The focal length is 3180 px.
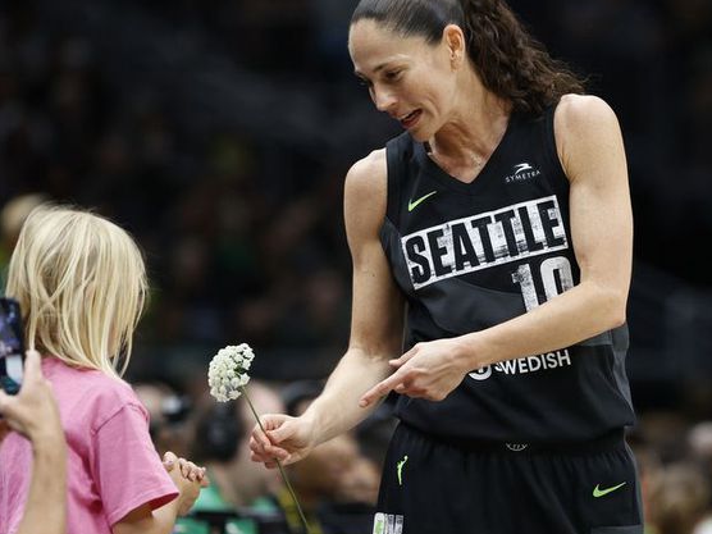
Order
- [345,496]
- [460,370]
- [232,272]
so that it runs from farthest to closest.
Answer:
[232,272] > [345,496] > [460,370]

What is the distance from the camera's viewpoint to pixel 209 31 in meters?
27.6

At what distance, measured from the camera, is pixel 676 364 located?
23.6 meters

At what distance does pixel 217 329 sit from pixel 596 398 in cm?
1501

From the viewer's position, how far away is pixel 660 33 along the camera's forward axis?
26.2 meters

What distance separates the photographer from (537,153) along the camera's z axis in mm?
7580

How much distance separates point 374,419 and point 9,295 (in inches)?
219

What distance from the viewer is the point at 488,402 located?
738 centimetres

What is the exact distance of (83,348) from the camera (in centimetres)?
725

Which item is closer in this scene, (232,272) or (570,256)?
(570,256)

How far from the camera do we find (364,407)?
7662mm

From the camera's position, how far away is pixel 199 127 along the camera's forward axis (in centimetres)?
2665

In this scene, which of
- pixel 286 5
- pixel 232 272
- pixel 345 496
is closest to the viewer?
pixel 345 496

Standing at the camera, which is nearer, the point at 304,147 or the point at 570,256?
the point at 570,256

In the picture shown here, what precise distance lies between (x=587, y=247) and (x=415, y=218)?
0.59 m

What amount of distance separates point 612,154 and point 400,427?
0.92m

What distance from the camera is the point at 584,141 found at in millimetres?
7446

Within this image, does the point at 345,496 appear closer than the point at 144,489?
No

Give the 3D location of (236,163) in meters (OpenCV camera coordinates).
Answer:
(-0.96, -0.83, 25.37)

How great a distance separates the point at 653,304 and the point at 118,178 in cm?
415

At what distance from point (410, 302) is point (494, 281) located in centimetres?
46

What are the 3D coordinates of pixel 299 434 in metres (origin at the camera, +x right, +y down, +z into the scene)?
(-0.13, 0.40, 7.49)

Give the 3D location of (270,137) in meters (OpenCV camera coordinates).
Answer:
(-0.70, -1.06, 26.15)
